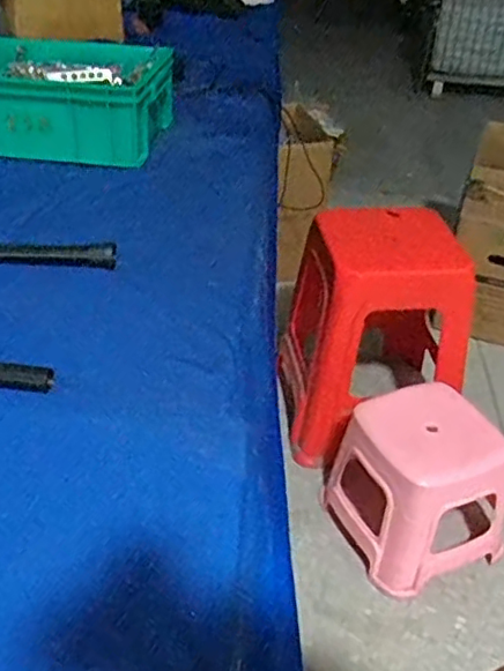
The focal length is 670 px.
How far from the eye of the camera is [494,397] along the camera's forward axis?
165.0 centimetres

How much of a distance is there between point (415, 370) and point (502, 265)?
0.376m

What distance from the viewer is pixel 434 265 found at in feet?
4.409

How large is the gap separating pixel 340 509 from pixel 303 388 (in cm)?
28.1

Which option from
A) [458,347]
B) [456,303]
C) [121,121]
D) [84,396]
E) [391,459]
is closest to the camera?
[84,396]

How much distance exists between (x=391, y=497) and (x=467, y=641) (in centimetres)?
29.7

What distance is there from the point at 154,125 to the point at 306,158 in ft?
2.093

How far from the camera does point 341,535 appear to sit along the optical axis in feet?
4.695

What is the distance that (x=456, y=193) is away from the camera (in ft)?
9.178

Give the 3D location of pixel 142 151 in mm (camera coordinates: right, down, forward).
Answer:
(-196, -330, 1188)

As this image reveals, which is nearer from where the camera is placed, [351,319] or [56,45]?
[56,45]

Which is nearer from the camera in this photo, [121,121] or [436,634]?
[121,121]

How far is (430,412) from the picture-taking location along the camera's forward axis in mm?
1361

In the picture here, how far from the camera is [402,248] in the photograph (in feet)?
4.473

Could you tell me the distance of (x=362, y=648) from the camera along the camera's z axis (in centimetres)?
123.6

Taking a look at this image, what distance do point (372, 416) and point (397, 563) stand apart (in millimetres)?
295

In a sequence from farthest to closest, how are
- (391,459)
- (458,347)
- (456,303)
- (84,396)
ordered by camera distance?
(458,347), (456,303), (391,459), (84,396)

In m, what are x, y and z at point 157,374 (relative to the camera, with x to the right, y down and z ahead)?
(-0.099, 0.041, 0.708)

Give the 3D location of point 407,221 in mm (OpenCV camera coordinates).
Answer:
(324, -240, 1415)

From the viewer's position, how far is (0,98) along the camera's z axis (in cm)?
114.6

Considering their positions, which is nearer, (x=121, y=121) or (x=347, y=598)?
(x=121, y=121)

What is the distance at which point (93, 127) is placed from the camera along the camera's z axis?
3.754ft

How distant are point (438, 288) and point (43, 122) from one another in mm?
837
